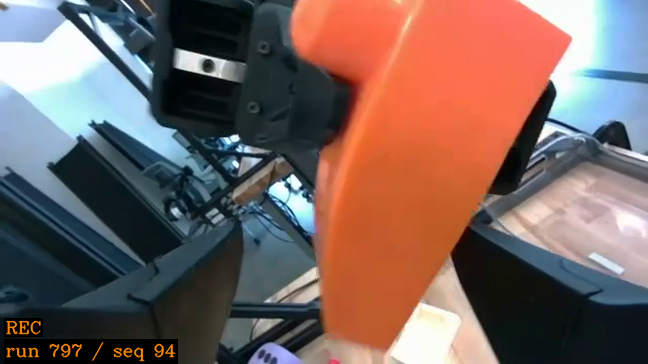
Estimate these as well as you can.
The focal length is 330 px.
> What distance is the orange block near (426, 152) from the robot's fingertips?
about 4.7 centimeters
